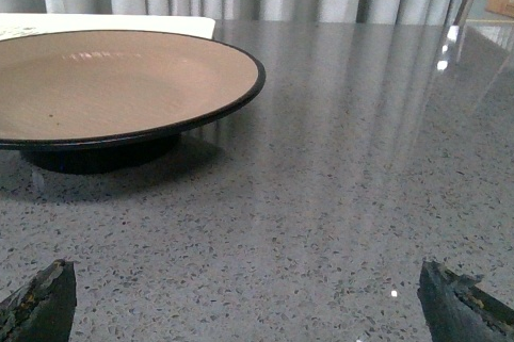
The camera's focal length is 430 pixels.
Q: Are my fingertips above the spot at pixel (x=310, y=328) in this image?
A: yes
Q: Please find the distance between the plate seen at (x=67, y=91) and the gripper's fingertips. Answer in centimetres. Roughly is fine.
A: 27 centimetres
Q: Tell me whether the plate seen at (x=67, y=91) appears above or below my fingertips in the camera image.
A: above
